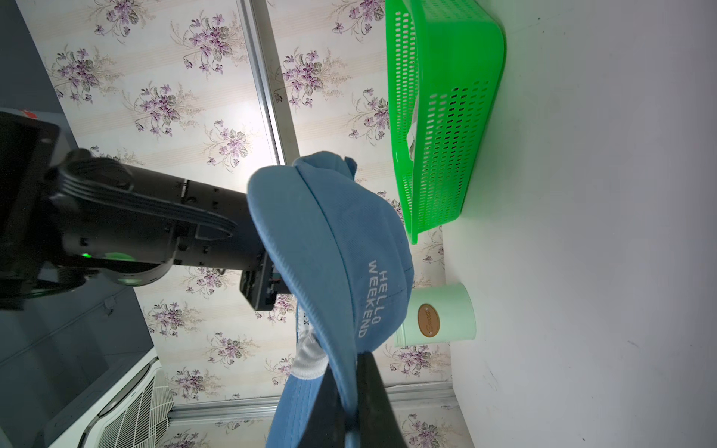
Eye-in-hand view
Depth-wise, the point at (537, 373) exceeds the point at (564, 286) by 6.2 centimetres.
Comparing the point at (157, 289) with the point at (615, 330), the object at greater depth is the point at (157, 289).
A string stretched from the point at (564, 286) to the point at (541, 417) would measure 17.3 centimetres.
